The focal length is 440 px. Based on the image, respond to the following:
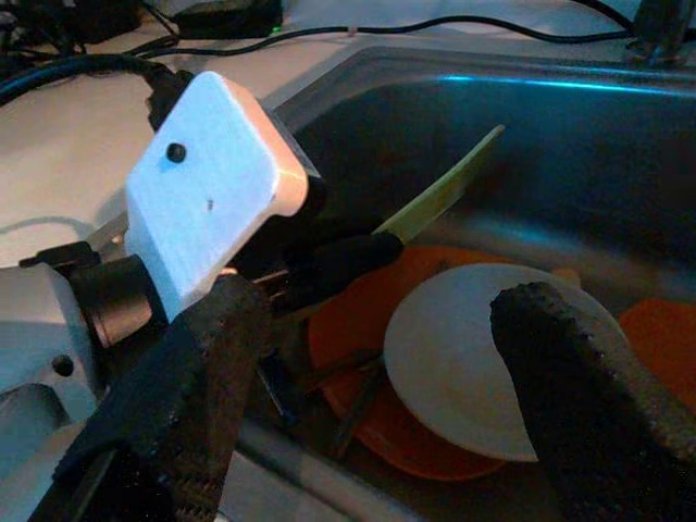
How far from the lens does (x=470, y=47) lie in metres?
0.421

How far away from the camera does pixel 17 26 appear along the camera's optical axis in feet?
1.923

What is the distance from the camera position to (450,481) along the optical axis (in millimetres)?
291

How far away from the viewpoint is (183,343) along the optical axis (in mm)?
71

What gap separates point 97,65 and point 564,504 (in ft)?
0.602

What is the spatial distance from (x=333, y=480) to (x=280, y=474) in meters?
0.019

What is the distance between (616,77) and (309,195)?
346 mm

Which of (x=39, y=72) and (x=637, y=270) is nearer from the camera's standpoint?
(x=39, y=72)

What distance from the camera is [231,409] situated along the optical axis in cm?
7.9

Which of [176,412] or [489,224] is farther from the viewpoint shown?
[489,224]

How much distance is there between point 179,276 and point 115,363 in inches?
1.47

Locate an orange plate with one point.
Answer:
[348,326]

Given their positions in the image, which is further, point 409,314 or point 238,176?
point 409,314

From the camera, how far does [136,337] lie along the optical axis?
0.131 m

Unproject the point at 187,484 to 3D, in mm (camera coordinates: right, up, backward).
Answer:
(-22, -33, -62)

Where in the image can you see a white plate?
(469, 359)

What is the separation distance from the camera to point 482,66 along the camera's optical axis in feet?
1.264

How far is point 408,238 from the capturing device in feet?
0.713

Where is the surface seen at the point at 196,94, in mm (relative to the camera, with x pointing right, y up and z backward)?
(-38, 42, -111)
